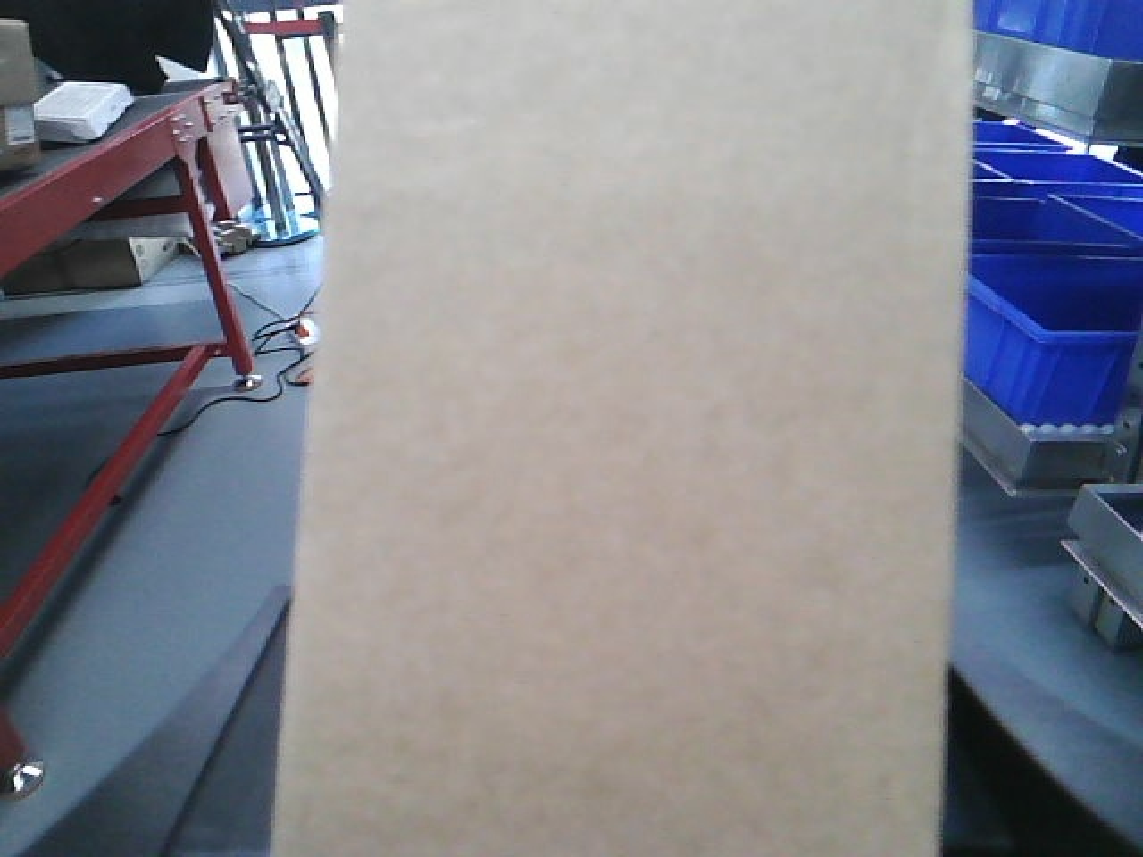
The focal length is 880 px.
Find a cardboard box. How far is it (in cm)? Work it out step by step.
Pixel: (627, 447)
Edges: (309, 414), (958, 443)
Size in the image = √((958 − 309)² + (443 − 414)²) = 650 px
Physical size ≈ 5.3 cm
Depth = focal length × physical size ÷ size in the image = 880 × 5.3 ÷ 650 = 7.2 cm
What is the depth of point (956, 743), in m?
0.09
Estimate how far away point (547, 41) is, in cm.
7.5
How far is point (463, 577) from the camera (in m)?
0.07
